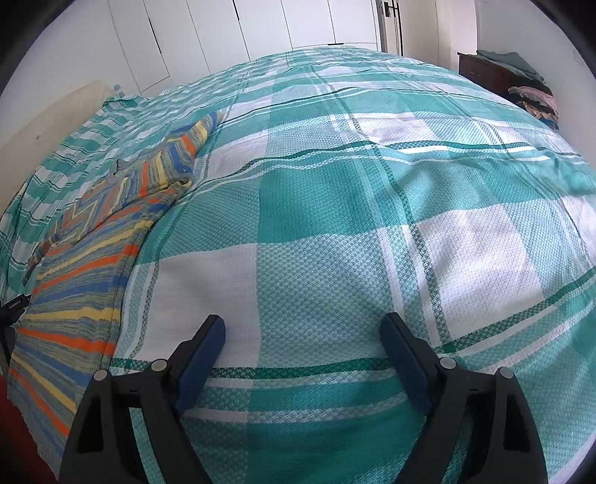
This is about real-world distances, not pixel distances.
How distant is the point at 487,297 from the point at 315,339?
8.7 cm

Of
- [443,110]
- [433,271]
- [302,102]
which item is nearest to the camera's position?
[433,271]

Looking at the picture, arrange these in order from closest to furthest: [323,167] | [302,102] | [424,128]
[323,167]
[424,128]
[302,102]

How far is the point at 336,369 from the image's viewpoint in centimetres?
8.3

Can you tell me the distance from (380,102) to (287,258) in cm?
25.4

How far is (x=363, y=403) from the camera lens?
0.242 ft

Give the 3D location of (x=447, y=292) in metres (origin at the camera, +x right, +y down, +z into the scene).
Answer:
(0.069, 0.017, 0.091)

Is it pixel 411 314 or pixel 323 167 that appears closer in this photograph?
pixel 411 314

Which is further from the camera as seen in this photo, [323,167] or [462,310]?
[323,167]

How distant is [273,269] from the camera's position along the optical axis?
117mm

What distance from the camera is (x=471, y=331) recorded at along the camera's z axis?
0.253 ft

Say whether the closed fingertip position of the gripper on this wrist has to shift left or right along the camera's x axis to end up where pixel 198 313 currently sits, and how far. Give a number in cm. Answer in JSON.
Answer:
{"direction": "left", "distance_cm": 5.5}

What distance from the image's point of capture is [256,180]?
0.560 feet

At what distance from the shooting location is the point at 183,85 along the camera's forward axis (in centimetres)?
110.7

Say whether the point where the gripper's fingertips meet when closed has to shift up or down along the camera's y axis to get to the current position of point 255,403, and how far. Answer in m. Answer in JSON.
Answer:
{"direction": "down", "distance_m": 0.024}

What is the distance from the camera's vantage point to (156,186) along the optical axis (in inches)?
8.64

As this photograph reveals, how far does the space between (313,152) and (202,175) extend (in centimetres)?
11.5

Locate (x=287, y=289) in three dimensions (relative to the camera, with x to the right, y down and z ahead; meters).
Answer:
(-0.007, 0.016, 0.108)

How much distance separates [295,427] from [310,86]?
1.464ft

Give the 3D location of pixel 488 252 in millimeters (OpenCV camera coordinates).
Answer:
(106, -2, 97)

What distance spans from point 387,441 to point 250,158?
0.229 meters

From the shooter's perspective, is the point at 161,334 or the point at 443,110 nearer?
the point at 161,334

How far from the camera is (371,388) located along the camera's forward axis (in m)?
0.077

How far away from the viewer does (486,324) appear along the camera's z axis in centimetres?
7.6

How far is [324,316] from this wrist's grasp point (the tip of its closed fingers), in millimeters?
35

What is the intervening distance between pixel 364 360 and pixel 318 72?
1.850ft

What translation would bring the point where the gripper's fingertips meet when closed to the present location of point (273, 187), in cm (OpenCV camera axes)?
(-2.1, -8.5, 3.0)
